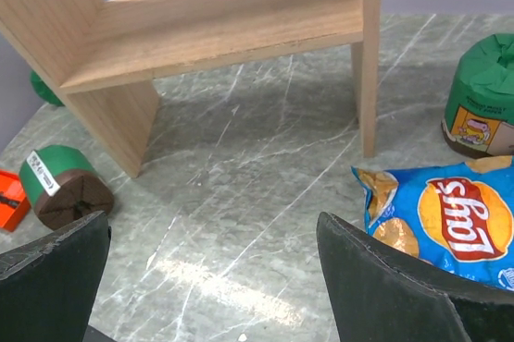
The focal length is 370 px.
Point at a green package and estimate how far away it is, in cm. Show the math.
Pixel: (478, 125)
Opposite edges: (478, 42), (478, 155)
Apparent span = 155 - 42 = 113 px
Physical span ≈ 13.9 cm
Depth = focal length · physical span / apparent span = 370 · 13.9 / 113 = 45.5 cm
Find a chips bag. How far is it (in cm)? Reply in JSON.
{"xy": [445, 215], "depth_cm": 41.0}
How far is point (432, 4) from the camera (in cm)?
64.4
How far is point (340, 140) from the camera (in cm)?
55.5
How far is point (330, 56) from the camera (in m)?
0.664
